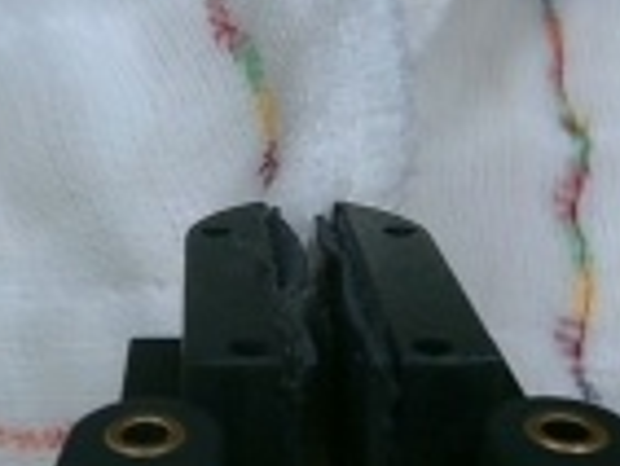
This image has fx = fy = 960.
Tell me the distance between point column 142, row 428 and point column 90, row 107.
A. 12.0 cm
B. 8.4 cm
C. 4.1 cm
D. 5.8 cm
=> B.
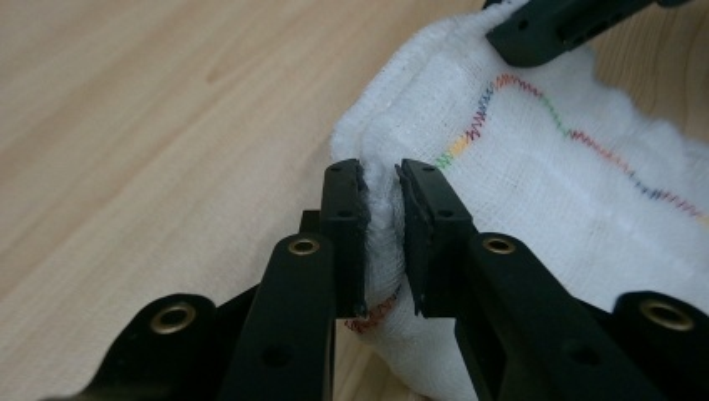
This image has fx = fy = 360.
Tell me the distance between point column 631, row 248 and point column 283, row 340.
A. 20.3 cm
B. 11.5 cm
=> B.
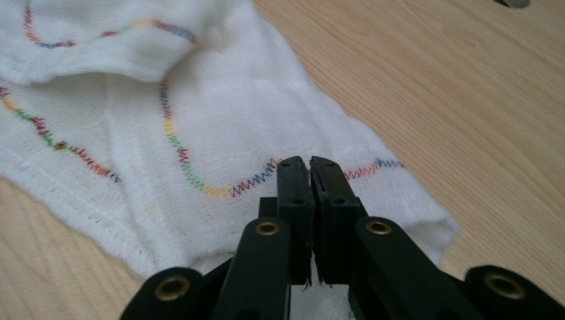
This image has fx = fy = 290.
Tell me the distance between point column 387, row 200 and point column 459, row 299.
A. 18.6 cm
B. 8.6 cm
C. 4.0 cm
=> B.
